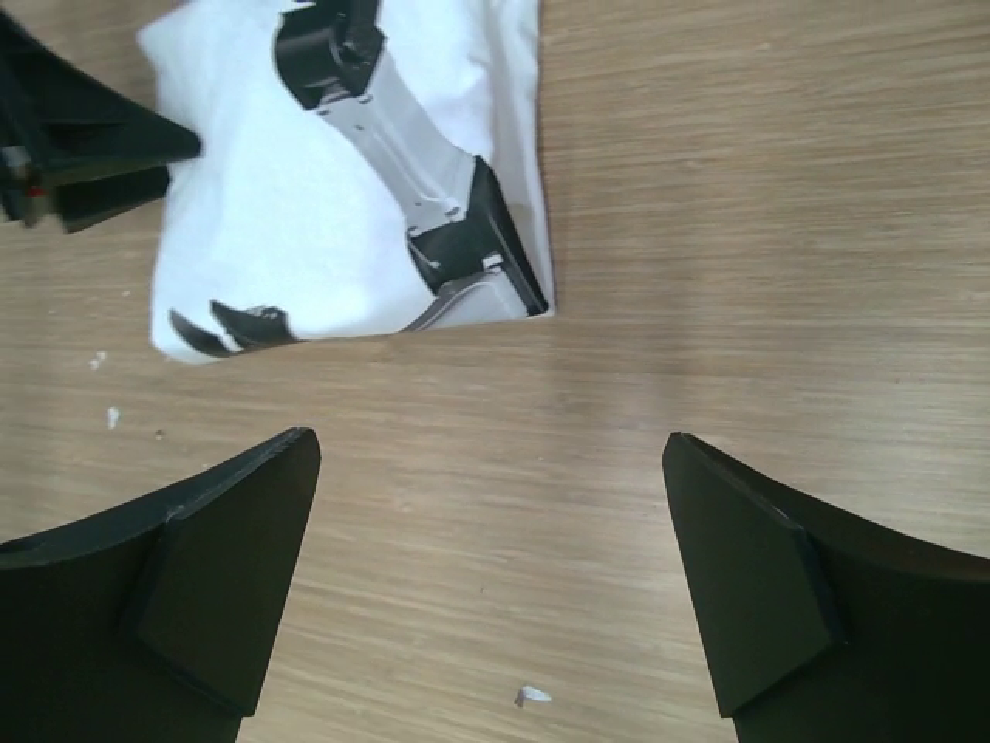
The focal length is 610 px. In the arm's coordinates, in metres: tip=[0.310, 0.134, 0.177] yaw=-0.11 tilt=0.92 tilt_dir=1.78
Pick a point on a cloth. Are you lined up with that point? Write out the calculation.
Cloth: pixel (280, 220)
Spot straight below the gripper: (618, 401)
Offset right in the picture ≈ -0.168 m
Offset up in the picture ≈ 0.093 m
Picture right, in the arm's axes = (cos(yaw), sin(yaw)) = (cos(-0.11), sin(-0.11)) = (0.994, -0.110)
Picture up, in the arm's axes = (-sin(yaw), cos(yaw)) = (0.110, 0.994)
Move = offset right × picture right + offset up × picture up = -0.168 × (0.994, -0.110) + 0.093 × (0.110, 0.994) = (-0.157, 0.111) m
New position = tip + move = (0.310, 0.134) + (-0.157, 0.111) = (0.153, 0.245) m
Length of the move = √((-0.157)² + 0.111²) = 0.192 m
Lined up (within 0.02 m)? 0.192 ≥ 0.02, so no
